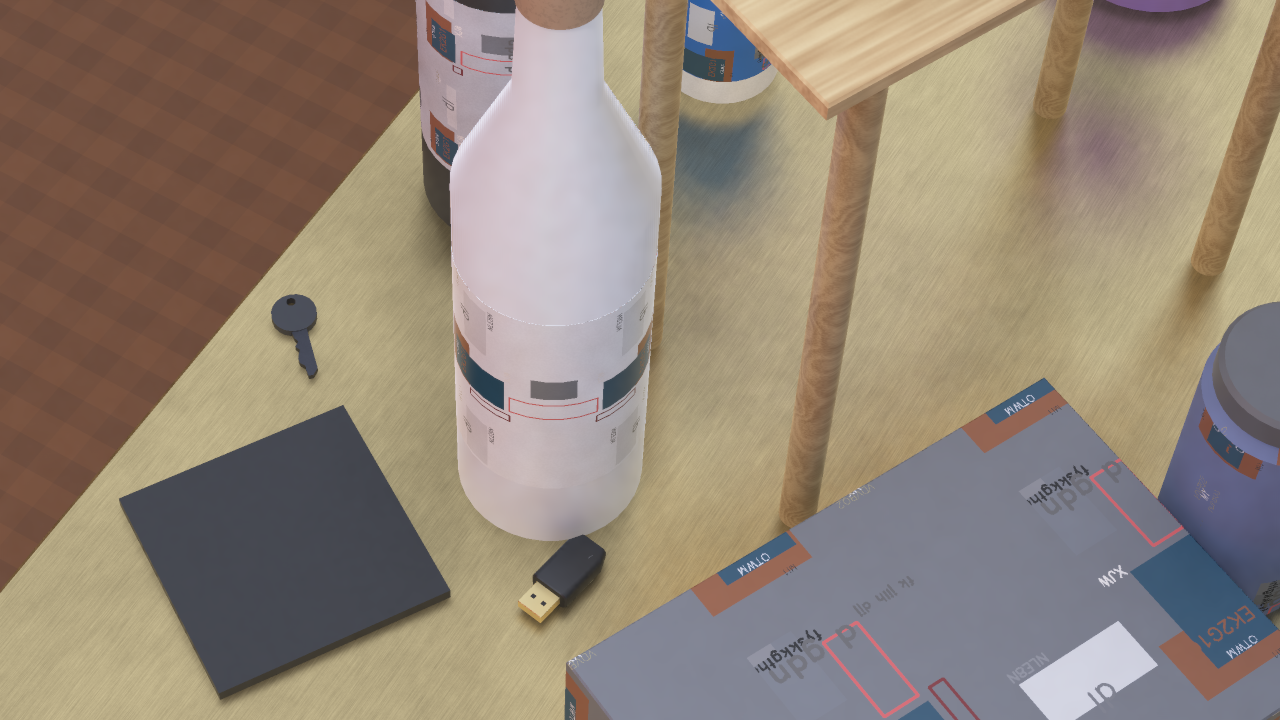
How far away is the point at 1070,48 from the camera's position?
1232 millimetres

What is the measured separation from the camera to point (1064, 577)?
1.058m

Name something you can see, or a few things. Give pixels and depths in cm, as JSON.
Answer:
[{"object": "plug", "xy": [563, 577], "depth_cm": 111.3}, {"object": "key", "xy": [297, 326], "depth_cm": 118.6}]

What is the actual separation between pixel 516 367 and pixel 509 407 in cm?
2.8

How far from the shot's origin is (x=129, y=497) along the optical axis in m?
1.132

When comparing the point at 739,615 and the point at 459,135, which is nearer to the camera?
the point at 739,615

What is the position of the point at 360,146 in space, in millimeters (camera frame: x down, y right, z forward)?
(-174, -228, 2289)

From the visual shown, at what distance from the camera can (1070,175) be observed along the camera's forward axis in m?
1.253

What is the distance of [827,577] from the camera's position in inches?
41.49

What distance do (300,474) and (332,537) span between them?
3.3cm

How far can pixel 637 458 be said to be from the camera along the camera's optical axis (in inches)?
44.37

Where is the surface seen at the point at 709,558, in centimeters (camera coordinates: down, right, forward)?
(8.0, 2.8, 113.2)

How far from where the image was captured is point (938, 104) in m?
1.274

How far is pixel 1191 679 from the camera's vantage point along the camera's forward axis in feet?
3.395

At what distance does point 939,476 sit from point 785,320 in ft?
0.476

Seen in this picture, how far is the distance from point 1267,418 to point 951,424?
0.186 meters

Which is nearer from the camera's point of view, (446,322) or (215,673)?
(215,673)

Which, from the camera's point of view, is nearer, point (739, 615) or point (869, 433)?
point (739, 615)
